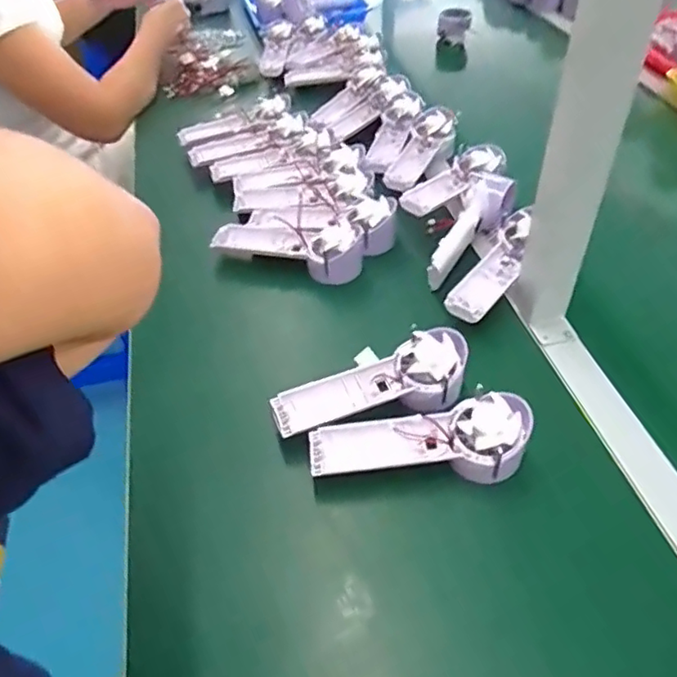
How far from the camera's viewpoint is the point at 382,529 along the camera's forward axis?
51.4 cm

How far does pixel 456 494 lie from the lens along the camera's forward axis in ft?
1.694

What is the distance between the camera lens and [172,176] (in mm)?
782

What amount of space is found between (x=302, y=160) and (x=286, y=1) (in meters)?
0.605

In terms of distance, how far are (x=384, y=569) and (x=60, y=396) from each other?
343 mm

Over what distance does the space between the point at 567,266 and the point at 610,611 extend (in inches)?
11.79

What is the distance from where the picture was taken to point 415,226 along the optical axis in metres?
0.704

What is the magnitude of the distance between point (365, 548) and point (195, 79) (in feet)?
2.741

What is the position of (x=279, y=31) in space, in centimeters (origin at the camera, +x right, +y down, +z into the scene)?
(-10.7, -55.5, 106.5)

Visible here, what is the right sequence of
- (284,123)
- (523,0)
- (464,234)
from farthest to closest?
(523,0) → (284,123) → (464,234)

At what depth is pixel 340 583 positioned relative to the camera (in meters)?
0.501

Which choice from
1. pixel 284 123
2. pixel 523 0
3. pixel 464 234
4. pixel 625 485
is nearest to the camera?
pixel 625 485

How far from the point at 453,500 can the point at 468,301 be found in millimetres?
193

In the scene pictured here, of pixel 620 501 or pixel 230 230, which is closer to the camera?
pixel 620 501

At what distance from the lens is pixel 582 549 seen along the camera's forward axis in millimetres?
486

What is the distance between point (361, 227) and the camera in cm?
64.9

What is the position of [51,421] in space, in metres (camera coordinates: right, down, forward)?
(-0.126, 0.036, 0.258)

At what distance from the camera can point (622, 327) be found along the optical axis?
0.943 m

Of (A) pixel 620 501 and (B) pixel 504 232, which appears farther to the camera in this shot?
(B) pixel 504 232

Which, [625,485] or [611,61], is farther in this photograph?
[625,485]

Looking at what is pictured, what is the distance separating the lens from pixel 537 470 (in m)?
0.507

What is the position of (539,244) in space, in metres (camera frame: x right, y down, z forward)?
(0.191, -0.089, 0.561)

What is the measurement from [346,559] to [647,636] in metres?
0.238
